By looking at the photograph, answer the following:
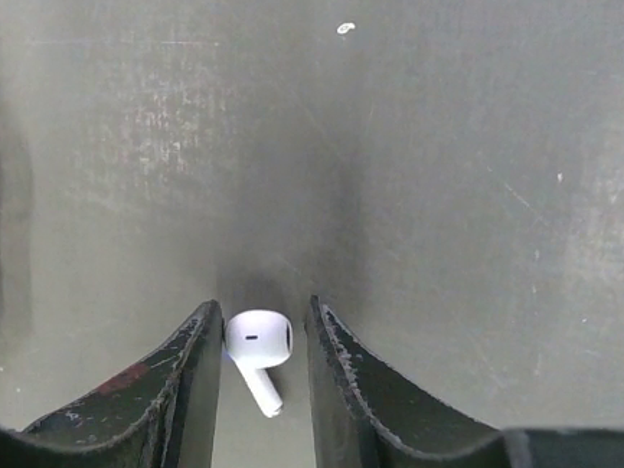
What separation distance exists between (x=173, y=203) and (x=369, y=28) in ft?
0.222

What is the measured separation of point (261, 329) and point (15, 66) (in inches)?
3.92

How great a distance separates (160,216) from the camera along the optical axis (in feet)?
0.506

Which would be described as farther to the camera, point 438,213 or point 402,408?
point 438,213

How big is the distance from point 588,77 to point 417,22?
3.9cm

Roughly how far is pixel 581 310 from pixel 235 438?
101 millimetres

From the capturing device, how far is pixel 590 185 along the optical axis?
13.1cm

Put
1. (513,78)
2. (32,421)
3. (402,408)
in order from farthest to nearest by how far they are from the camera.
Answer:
(32,421) > (513,78) > (402,408)

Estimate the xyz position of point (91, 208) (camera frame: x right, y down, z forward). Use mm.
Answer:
(-63, -7, 158)

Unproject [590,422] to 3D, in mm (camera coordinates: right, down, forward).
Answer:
(70, 47, 145)

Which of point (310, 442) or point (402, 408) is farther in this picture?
point (310, 442)

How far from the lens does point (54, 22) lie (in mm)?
147

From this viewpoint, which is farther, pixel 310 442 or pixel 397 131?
pixel 310 442

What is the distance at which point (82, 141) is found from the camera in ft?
0.504

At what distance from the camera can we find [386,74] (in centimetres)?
13.4

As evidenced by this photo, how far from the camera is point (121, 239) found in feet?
0.520

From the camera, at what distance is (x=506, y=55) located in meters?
0.128

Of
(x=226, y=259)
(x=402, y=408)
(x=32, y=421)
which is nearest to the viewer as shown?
(x=402, y=408)

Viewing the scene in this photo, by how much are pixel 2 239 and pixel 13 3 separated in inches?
2.69

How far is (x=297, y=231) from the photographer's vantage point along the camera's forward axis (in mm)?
148

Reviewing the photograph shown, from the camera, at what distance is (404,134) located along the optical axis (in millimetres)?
136

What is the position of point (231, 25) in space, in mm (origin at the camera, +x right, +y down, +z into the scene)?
(-20, -51, 138)

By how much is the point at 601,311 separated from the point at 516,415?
0.034 meters
